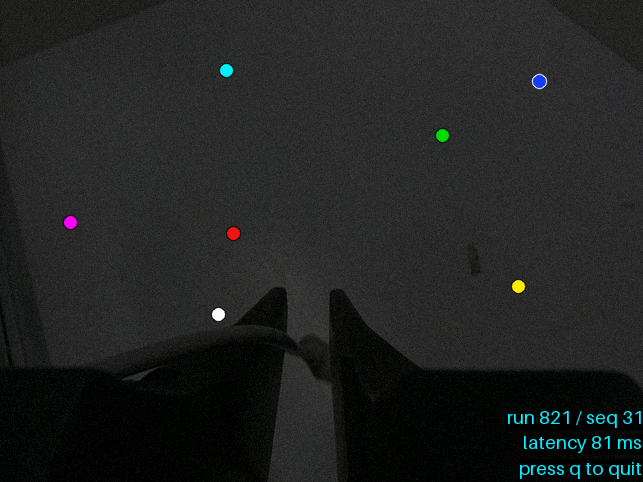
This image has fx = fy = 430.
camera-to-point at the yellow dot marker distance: 37.8 cm.
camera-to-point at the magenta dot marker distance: 44.5 cm.
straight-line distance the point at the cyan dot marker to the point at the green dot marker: 27.9 cm.
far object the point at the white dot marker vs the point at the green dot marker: The point at the green dot marker.
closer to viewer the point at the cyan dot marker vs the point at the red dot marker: The point at the red dot marker.
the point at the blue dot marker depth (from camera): 48.7 cm.
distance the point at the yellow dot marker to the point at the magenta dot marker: 45.1 cm.
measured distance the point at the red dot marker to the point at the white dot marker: 8.4 cm.
